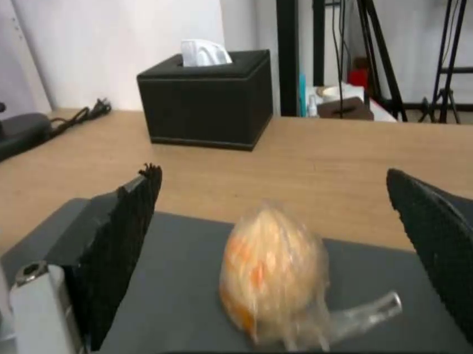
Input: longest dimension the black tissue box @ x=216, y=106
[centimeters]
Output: Approximately 22.1 centimeters.
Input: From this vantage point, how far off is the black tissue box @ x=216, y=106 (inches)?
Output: Approximately 16.3 inches.
